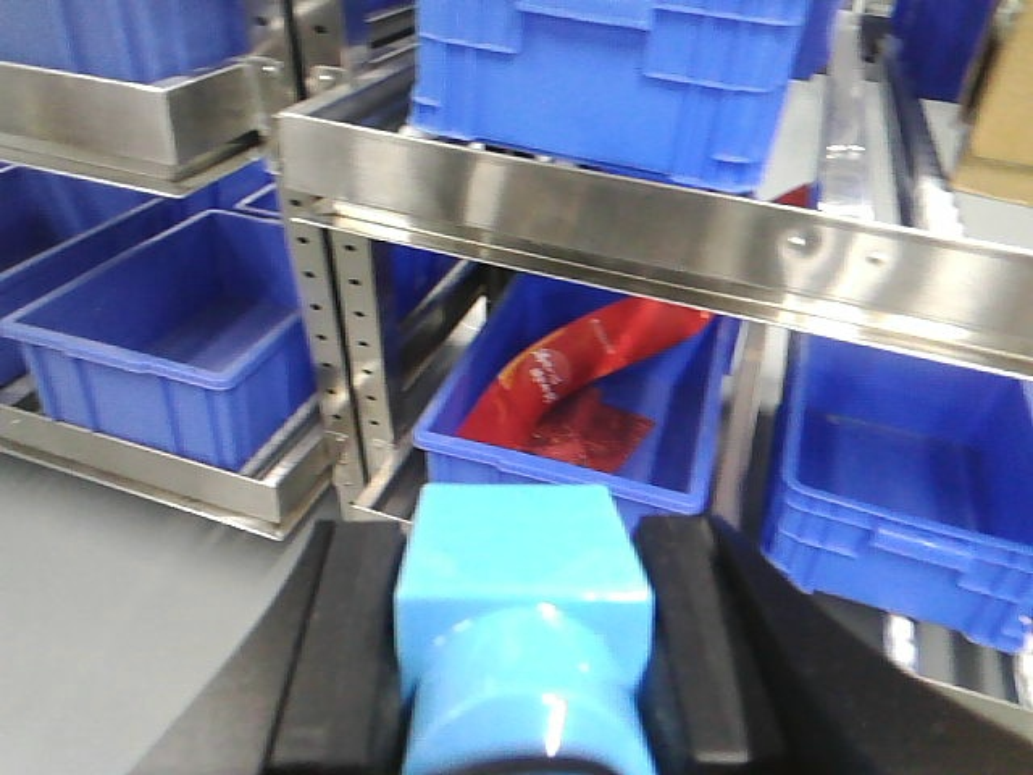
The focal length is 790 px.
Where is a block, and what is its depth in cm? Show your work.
Pixel: (520, 565)
Endpoints: (394, 628), (654, 628)
Size in pixels = 654 - 394 = 260 px
Physical size: about 3.0 cm
Distance = focal length * physical size / size in pixels = 790 * 3.0 / 260 = 9.1 cm
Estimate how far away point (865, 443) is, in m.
1.212
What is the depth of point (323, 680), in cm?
8.0
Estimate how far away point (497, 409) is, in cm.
109.4
